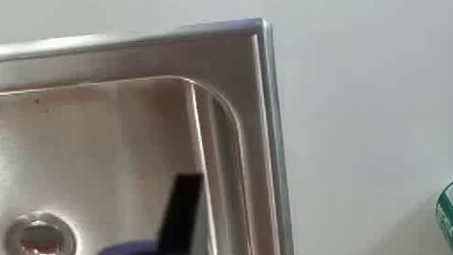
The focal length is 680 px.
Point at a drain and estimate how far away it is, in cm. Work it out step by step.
Location: (42, 240)
Endpoints: (5, 242), (75, 242)
Size in the image = 75 - 5 = 70 px
Real size: about 6.5 cm
Distance = focal length * real size / size in the image = 680 * 6.5 / 70 = 63.1 cm
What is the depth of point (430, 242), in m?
0.526
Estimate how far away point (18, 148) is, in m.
0.590
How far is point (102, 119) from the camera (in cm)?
58.0
